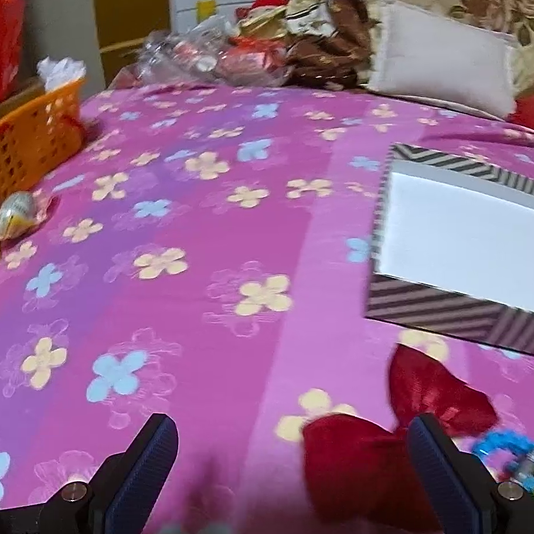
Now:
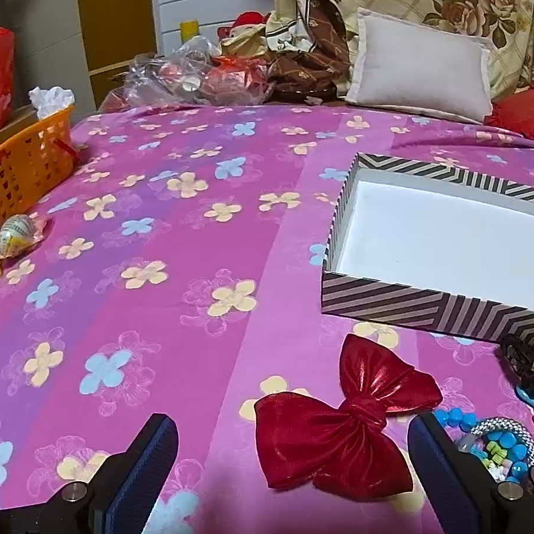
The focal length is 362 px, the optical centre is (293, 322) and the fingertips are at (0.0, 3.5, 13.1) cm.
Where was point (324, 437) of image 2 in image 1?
[379, 465]
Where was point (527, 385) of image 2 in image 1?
out of view
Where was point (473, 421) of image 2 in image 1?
[527, 445]
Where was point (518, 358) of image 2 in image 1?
out of view
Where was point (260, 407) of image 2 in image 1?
[308, 430]
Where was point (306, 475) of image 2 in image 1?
[360, 508]
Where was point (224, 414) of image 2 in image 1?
[259, 432]
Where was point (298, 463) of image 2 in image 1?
[351, 495]
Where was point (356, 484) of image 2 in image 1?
[413, 518]
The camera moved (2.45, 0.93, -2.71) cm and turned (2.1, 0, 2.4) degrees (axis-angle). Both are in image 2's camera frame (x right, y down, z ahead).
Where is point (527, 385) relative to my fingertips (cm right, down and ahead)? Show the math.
Same point in image 1: out of view, so can't triangulate
Depth by eye ≈ 18.7 cm
Right of the camera ≈ 14.5 cm
Down from the camera ≈ 3.9 cm
Offset = (right, down, depth) - fingertips = (14.5, 3.9, 18.7) - (0.0, 3.5, 13.1) = (14.5, 0.4, 5.6) cm
Between the fingers? no
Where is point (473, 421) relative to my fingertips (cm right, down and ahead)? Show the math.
Same point in image 1: (527, 445)
Lens distortion: too large to triangulate
Depth by eye ≈ 17.8 cm
Right of the camera ≈ 10.0 cm
Down from the camera ≈ 5.5 cm
Offset = (right, down, depth) - fingertips = (10.0, 5.5, 17.8) - (0.0, 3.5, 13.1) = (10.0, 2.0, 4.7) cm
Between the fingers? no
